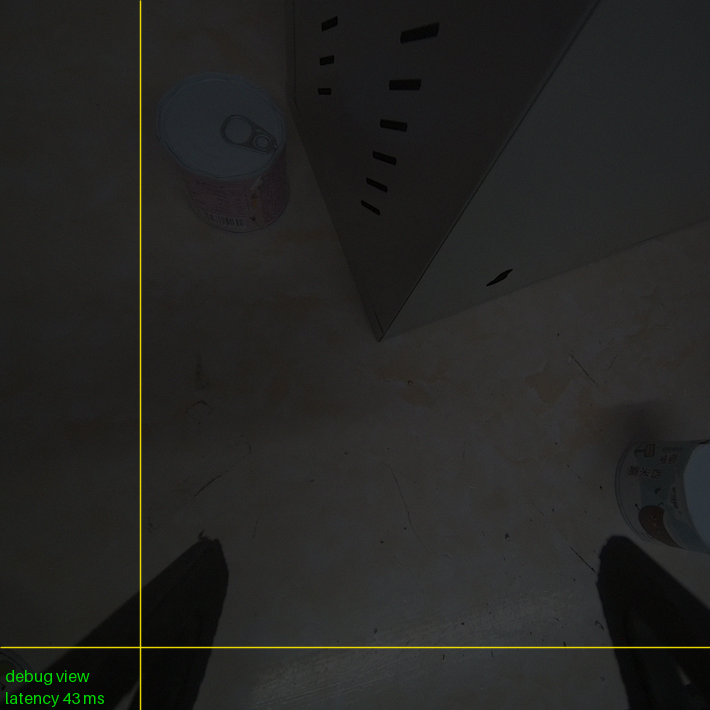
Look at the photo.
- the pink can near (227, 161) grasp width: 7 centimetres.
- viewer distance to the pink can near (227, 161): 24 centimetres.
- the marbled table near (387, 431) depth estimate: 29 centimetres.
